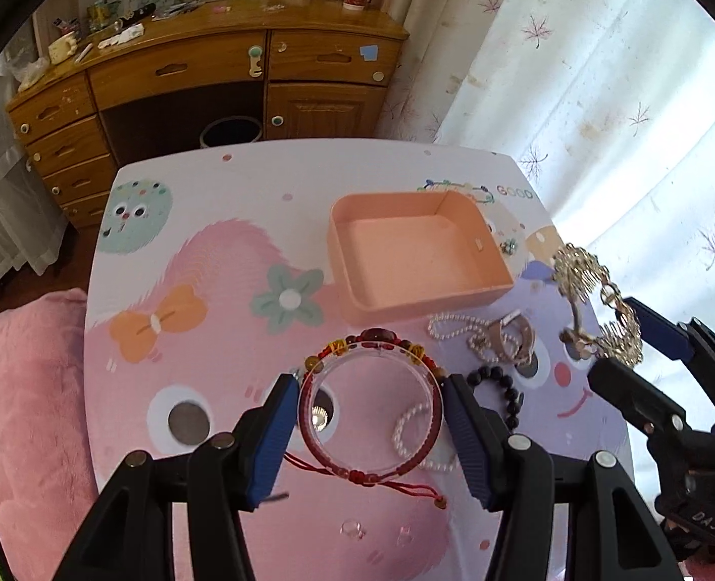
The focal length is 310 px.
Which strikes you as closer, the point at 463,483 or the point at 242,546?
the point at 242,546

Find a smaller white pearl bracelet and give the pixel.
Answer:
(412, 436)

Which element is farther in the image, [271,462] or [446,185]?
[446,185]

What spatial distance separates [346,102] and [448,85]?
35.6cm

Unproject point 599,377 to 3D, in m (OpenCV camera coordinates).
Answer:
(0.101, 0.035, 0.097)

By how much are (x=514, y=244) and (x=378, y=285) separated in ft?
0.728

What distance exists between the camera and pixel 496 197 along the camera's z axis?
1.422 feet

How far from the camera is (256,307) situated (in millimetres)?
286

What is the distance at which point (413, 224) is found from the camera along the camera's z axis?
36.6cm

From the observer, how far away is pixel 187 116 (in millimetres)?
868

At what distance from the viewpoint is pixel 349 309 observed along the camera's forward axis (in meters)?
0.277

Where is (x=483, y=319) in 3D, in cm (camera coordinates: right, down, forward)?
(14.2, 3.1, 33.0)

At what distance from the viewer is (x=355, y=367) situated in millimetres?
281

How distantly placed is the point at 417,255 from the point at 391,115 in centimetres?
64.6

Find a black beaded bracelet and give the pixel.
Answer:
(502, 391)

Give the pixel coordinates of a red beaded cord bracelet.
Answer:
(369, 406)

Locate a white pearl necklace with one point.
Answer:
(457, 327)

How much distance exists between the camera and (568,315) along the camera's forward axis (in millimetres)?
365

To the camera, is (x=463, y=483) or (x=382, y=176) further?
(x=382, y=176)

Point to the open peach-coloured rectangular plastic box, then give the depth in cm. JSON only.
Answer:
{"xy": [419, 254], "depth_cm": 34.6}

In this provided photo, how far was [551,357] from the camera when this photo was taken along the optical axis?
12.91 inches

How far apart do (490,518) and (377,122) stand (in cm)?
97.6
